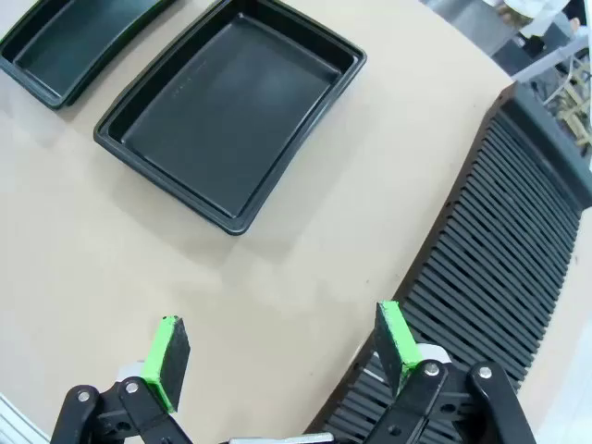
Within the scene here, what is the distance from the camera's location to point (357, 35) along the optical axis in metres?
0.293

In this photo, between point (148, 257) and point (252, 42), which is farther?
point (252, 42)

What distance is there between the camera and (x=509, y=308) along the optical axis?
26.5cm

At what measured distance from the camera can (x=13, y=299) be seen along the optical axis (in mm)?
201

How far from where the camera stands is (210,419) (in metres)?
0.223

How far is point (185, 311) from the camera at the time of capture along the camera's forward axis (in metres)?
0.232

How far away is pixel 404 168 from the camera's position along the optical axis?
28.2 cm

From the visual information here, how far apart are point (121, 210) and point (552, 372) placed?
1.603 ft

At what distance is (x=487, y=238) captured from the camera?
10.55 inches

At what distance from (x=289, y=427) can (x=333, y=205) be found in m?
0.182

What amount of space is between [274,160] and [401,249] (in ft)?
0.419

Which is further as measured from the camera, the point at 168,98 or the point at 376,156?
the point at 376,156

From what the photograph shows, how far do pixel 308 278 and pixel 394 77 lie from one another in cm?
20.9

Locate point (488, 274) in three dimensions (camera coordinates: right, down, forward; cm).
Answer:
(17.2, 4.1, 26.6)

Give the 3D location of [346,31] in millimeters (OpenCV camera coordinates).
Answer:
(48, -196, 291)

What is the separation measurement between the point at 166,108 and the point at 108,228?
0.105 meters

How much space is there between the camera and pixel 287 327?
245 millimetres

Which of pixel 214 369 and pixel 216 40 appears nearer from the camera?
pixel 214 369

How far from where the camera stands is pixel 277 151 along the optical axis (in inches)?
10.13

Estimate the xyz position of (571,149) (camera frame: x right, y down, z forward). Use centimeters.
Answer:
(30.7, -8.9, 27.9)

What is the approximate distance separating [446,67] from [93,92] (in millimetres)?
353
